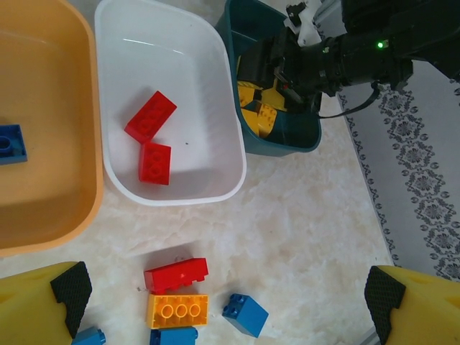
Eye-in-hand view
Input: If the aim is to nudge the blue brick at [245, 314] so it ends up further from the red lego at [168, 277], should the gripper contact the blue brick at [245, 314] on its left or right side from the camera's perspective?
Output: left
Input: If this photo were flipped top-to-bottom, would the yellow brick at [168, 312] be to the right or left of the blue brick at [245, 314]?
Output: left
